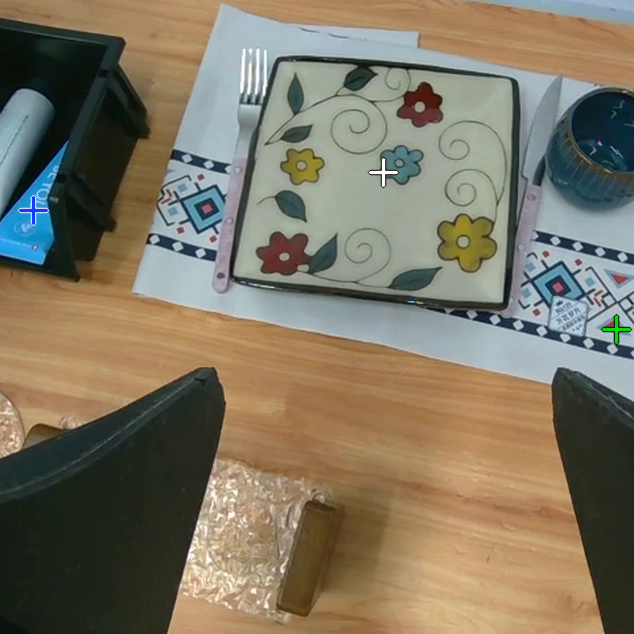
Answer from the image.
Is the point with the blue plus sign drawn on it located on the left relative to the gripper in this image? Yes.
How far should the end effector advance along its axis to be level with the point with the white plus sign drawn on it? 12 inches.
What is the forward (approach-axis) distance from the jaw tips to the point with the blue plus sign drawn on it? 9 inches.
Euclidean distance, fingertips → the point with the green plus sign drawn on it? 13 inches.
